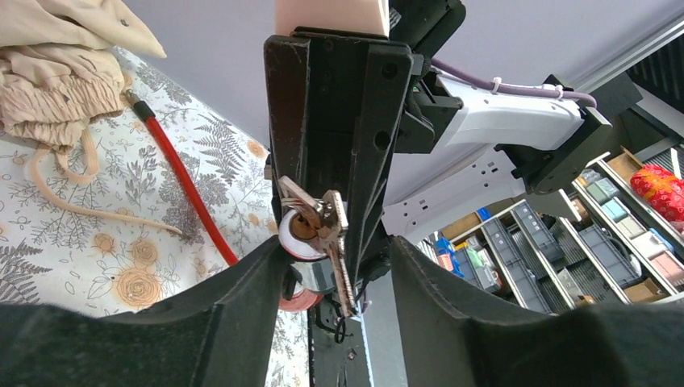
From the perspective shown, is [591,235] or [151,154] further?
[591,235]

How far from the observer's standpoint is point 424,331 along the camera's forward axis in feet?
0.28

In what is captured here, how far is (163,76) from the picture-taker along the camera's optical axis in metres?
0.57

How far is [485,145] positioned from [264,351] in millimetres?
809

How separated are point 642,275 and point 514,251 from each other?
111.7 cm

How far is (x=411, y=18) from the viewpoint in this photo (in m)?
0.23

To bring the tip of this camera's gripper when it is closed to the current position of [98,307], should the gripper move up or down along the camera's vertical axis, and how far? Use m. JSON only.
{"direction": "down", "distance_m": 0.080}

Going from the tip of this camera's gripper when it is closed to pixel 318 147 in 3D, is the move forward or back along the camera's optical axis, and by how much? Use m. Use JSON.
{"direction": "forward", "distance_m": 0.051}

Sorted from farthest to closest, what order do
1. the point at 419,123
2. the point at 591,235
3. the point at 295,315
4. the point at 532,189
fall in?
the point at 591,235
the point at 295,315
the point at 532,189
the point at 419,123

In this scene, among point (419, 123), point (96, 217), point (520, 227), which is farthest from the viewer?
point (520, 227)

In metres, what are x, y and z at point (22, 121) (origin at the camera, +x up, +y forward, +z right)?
(0.073, 0.328, -0.307)

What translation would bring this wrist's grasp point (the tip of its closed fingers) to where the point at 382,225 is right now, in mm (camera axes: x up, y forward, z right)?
(-24, 376, 61)

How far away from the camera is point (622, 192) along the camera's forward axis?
10.964 ft

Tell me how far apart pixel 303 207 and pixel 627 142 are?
438.5 centimetres

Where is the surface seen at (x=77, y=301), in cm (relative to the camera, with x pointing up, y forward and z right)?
(-9.0, 29.7, -23.0)

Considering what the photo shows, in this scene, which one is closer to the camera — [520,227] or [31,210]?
[31,210]

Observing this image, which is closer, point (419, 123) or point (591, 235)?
point (419, 123)

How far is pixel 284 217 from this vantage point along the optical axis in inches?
4.93

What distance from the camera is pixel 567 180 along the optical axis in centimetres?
44.2

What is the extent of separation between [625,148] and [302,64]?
4326 millimetres

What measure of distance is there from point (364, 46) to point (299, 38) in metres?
0.03

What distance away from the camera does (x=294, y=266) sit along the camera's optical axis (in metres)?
0.15

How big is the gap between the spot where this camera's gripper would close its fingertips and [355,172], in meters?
0.04

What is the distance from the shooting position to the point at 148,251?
0.37 m

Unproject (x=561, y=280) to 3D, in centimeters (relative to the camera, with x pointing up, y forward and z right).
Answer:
(-85.0, 351.5, 223.2)

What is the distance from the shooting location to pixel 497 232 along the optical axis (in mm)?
4082
